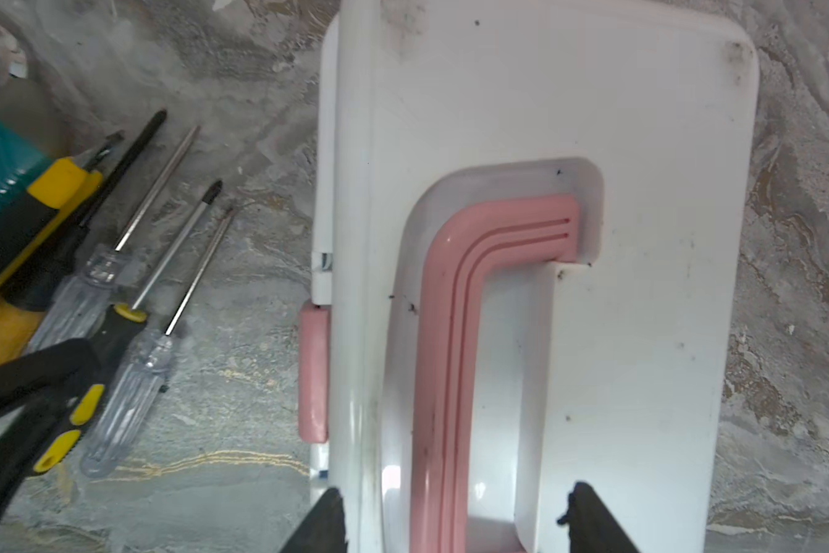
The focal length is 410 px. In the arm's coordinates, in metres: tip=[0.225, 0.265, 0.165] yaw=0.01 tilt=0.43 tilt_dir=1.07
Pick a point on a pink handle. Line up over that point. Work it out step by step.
Pink handle: pixel (452, 359)
Going straight down, the gripper lands at: (425, 451)
Offset right in the picture ~ 0.007 m
Offset up in the picture ~ 0.025 m
Picture right, in the arm's axes = (cos(yaw), sin(yaw)) = (cos(0.01), sin(0.01)) = (1.000, 0.010)
Picture up, in the arm's axes = (-sin(yaw), cos(yaw)) = (-0.010, 1.000)
Move = offset right * picture right + offset up * picture up = 0.007 * (1.000, 0.010) + 0.025 * (-0.010, 1.000) = (0.007, 0.025) m
Goal = tip + move = (0.225, 0.265) + (0.007, 0.025) = (0.232, 0.290) m
Distance to move = sqrt(0.007**2 + 0.025**2) = 0.026 m
Lined up before the move (within 0.02 m)? 0.026 >= 0.02, so no
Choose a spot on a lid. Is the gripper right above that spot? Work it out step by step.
Lid: pixel (643, 167)
Going straight down, the gripper lands at: (425, 451)
Offset right in the picture ~ 0.070 m
Offset up in the picture ~ 0.078 m
Picture right, in the arm's axes = (cos(yaw), sin(yaw)) = (cos(0.01), sin(0.01)) = (1.000, 0.010)
Picture up, in the arm's axes = (-sin(yaw), cos(yaw)) = (-0.010, 1.000)
Move = offset right * picture right + offset up * picture up = 0.070 * (1.000, 0.010) + 0.078 * (-0.010, 1.000) = (0.069, 0.079) m
Goal = tip + move = (0.225, 0.265) + (0.069, 0.079) = (0.294, 0.344) m
Distance to move = sqrt(0.069**2 + 0.079**2) = 0.105 m
Lined up (within 0.02 m)? 0.105 >= 0.02, so no
